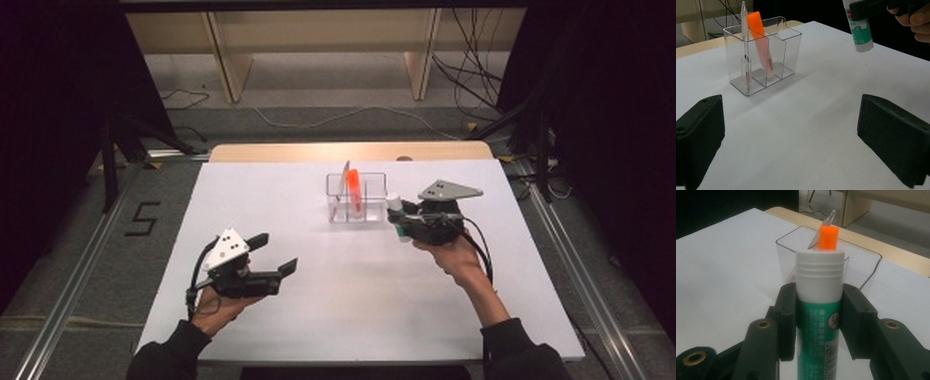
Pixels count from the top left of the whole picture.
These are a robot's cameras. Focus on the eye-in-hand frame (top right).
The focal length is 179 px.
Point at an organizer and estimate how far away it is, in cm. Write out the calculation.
Position in the image: (784, 55)
Opposite edges: (728, 63), (798, 48)
Size in pixels = √((798 - 728)² + (63 - 48)²) = 72 px
True size ≈ 13.0 cm
Depth = focal length × true size / size in pixels = 179 × 13.0 / 72 = 32.3 cm
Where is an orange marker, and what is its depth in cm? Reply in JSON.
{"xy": [762, 43], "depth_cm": 26.3}
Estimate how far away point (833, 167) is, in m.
0.218
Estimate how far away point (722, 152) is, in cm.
22.2
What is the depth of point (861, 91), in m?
0.347
